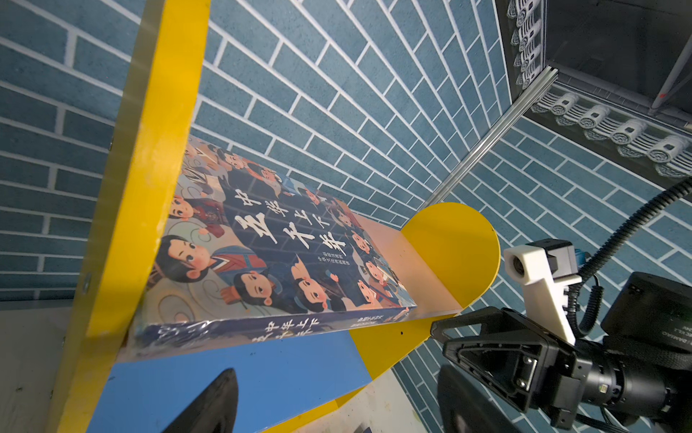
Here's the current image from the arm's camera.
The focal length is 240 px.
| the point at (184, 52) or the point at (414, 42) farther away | The point at (414, 42). |
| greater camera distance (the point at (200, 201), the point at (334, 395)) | The point at (334, 395). |
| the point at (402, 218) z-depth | 89.1 centimeters. |
